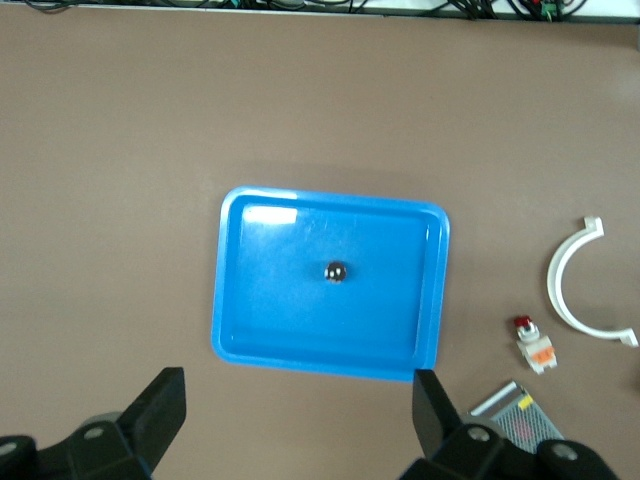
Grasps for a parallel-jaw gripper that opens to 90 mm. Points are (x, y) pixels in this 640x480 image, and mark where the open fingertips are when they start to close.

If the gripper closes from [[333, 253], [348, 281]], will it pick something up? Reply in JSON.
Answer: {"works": true}

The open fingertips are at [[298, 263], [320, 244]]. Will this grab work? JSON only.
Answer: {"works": false, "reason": "misses"}

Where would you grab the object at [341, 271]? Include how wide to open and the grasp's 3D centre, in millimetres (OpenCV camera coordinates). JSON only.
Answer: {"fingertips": [[319, 270], [351, 270]], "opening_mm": 48, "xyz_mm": [18, 38, 573]}

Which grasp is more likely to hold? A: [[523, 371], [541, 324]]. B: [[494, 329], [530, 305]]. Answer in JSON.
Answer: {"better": "A", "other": "slips"}

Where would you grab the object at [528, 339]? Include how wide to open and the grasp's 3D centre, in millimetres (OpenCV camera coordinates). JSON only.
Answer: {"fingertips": [[512, 351], [548, 333]], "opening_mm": 60, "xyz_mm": [314, 148, 583]}

